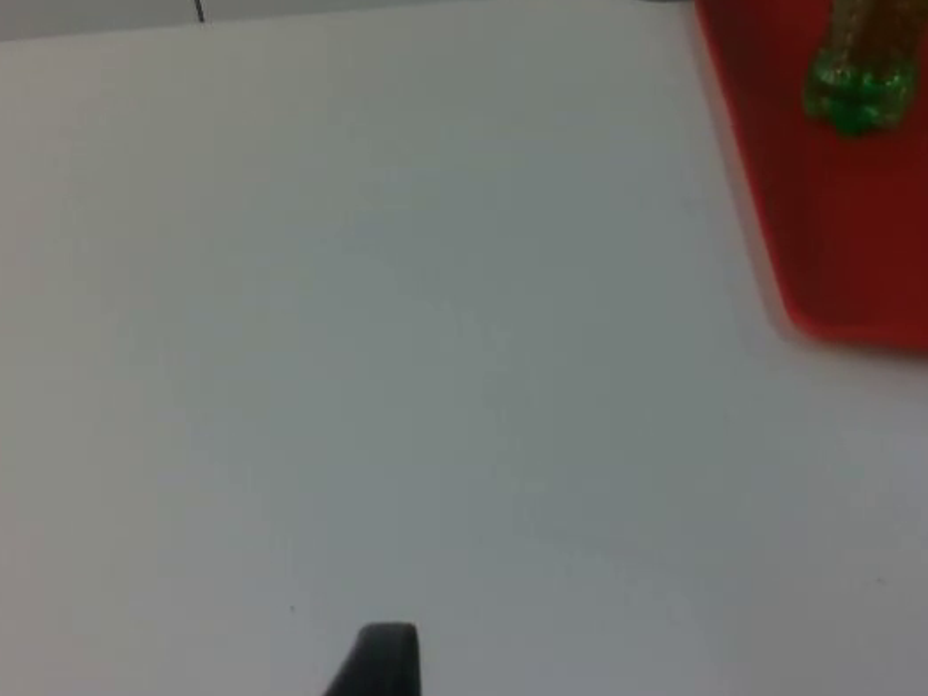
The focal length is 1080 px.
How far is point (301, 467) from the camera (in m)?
0.49
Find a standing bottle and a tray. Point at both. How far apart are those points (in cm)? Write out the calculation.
Standing bottle: pixel (868, 46), depth ≈ 58.8 cm
Tray: pixel (882, 257), depth ≈ 56.2 cm
Gap in the image plane ≈ 11.7 cm
Depth gap = 58.8 - 56.2 = 2.6 cm
Distance = √(gap in the image plane² + depth gap²) = √(11.7² + 2.6²) = 12.0 cm
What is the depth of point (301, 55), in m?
0.70
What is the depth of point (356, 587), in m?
0.45
